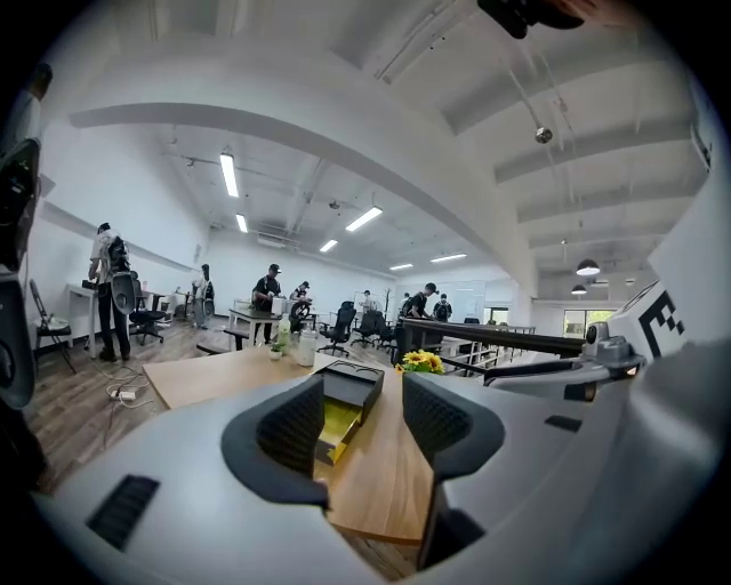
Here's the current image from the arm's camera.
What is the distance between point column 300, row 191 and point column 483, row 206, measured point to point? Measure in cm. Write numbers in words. three hundred fifty centimetres
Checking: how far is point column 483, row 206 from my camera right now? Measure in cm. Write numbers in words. two hundred twelve centimetres
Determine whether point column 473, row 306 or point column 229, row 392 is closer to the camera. point column 229, row 392
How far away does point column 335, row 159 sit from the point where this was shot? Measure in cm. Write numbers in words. one hundred eleven centimetres
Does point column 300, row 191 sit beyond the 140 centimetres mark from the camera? yes
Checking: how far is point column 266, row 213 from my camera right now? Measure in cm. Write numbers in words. four hundred sixteen centimetres
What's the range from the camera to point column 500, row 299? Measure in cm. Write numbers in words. four hundred fifty-six centimetres
